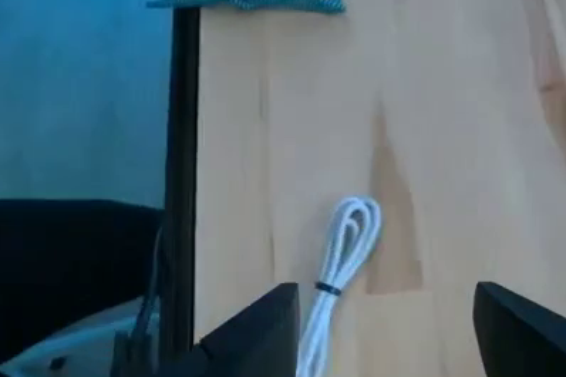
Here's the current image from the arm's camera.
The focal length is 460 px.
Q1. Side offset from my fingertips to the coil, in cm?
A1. Estimate: 1.9 cm left.

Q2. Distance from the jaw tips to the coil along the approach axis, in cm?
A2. About 12.0 cm, forward only.

